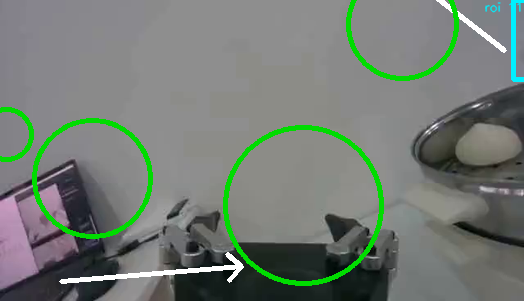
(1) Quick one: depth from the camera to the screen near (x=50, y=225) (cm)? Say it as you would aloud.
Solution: seventy-two centimetres
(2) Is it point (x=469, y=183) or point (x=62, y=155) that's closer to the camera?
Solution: point (x=469, y=183)
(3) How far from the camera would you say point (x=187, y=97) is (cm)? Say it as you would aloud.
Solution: sixty-six centimetres
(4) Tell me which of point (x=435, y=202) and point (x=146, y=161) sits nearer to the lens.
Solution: point (x=435, y=202)
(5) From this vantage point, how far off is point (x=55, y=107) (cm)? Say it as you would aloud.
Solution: seventy centimetres
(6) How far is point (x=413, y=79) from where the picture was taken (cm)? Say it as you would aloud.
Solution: sixty centimetres
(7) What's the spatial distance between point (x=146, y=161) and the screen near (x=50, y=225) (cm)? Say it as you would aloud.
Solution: thirty-two centimetres
